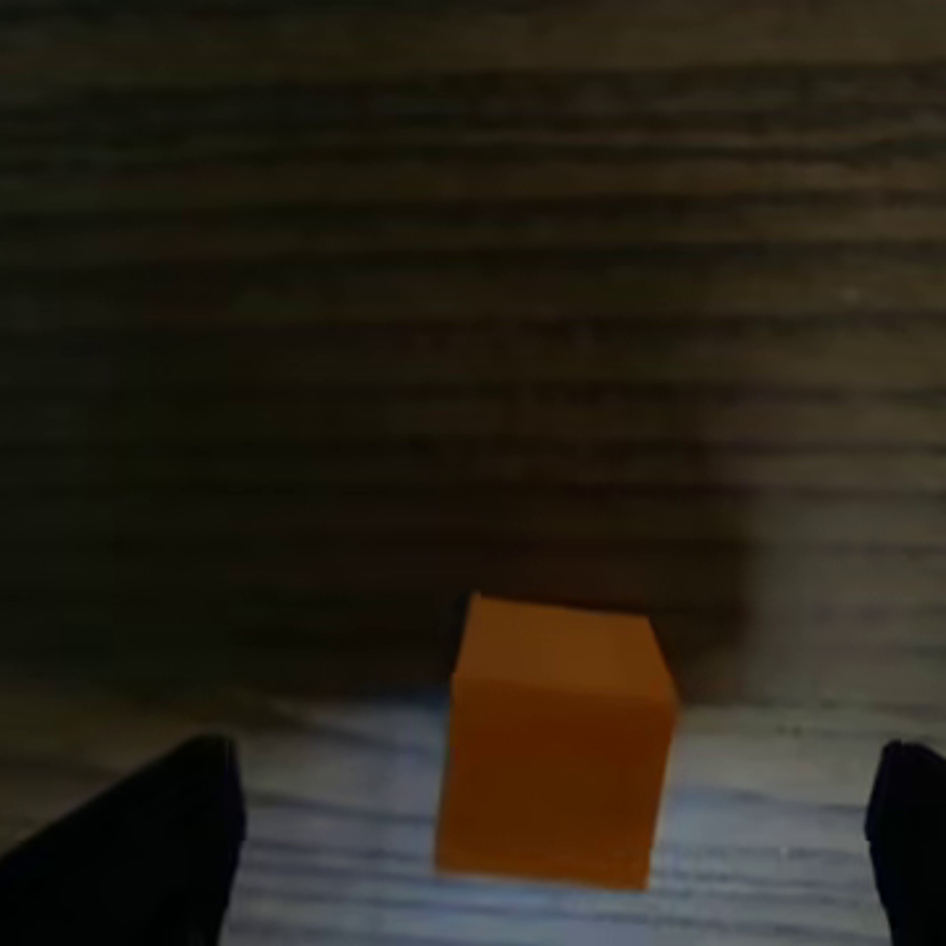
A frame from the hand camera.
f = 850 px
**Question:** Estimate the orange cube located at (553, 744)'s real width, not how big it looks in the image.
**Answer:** 2.6 centimeters

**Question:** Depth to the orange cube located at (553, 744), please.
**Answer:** 10.0 centimeters

